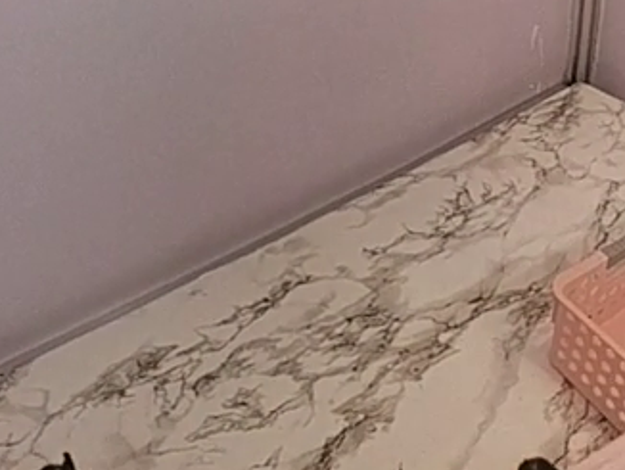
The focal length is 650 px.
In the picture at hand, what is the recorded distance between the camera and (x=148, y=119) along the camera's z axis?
0.540 m

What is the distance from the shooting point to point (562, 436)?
1.484 feet

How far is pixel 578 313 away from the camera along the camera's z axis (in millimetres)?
437

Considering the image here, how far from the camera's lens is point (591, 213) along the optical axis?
2.110 feet

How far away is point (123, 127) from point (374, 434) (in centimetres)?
32.3

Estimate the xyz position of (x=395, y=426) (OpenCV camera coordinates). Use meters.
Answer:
(0.064, 0.146, 0.478)

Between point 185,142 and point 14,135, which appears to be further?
point 185,142

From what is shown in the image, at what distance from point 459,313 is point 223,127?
0.893ft

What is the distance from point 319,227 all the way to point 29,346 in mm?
315

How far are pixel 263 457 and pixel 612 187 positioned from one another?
1.569 feet

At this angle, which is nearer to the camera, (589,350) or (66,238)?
(589,350)

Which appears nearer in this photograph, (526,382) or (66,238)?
(526,382)

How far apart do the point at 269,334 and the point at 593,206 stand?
1.209 ft

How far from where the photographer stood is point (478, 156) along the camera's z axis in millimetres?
745

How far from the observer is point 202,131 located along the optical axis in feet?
1.893

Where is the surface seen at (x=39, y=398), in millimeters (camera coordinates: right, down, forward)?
(-234, 146, 518)

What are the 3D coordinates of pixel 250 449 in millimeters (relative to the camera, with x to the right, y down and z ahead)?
(-46, 163, 473)

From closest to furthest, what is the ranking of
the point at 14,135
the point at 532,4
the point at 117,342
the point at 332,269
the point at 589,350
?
the point at 589,350, the point at 14,135, the point at 117,342, the point at 332,269, the point at 532,4

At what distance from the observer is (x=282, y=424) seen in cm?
48.9

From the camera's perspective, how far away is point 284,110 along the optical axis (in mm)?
620

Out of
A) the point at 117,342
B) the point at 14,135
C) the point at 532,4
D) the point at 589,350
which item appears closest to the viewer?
the point at 589,350

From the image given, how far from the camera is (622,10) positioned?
2.580 ft

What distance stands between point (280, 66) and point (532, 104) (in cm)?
40.0
